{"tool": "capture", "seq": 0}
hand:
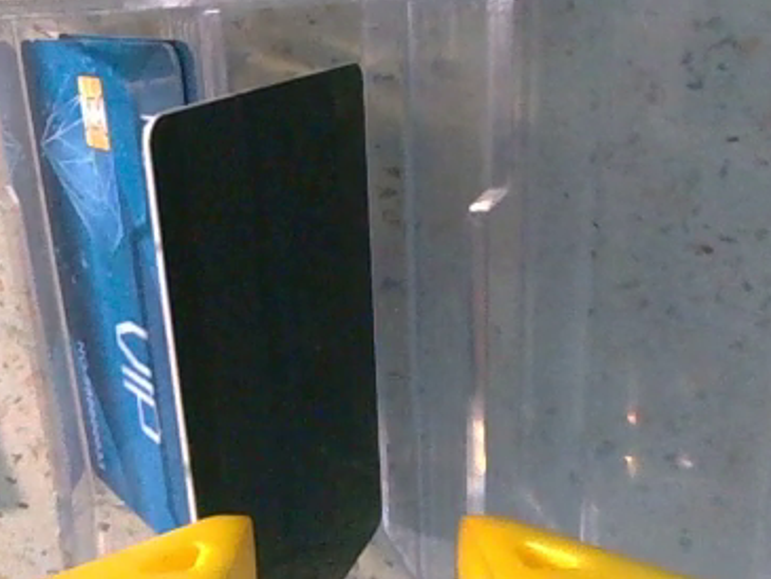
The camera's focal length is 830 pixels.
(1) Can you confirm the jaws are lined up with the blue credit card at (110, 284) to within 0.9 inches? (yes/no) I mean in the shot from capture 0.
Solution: no
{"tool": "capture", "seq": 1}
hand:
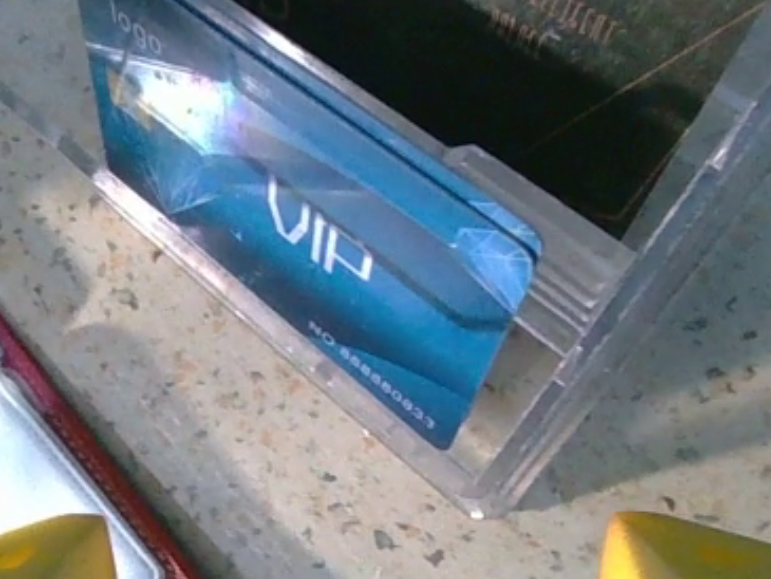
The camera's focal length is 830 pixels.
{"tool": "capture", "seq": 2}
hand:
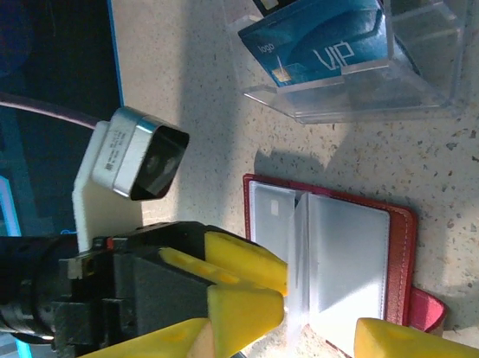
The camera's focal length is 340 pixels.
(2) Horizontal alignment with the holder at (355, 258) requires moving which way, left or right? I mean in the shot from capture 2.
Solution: right
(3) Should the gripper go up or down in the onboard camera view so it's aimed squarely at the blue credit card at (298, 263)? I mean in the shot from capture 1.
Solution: up
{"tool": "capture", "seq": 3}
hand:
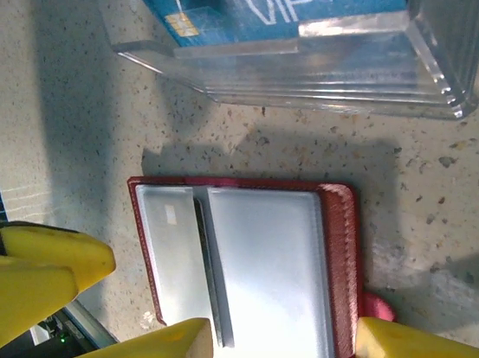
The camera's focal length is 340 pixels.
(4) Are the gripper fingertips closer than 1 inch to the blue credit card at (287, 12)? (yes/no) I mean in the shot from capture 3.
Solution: no
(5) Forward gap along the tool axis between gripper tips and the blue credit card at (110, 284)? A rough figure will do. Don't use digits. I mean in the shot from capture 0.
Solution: two inches
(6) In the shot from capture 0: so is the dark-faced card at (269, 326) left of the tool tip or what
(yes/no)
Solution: yes
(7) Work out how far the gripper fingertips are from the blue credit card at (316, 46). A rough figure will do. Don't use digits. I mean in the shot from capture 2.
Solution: five inches
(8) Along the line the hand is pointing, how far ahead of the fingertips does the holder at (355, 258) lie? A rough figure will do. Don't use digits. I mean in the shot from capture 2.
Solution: three inches
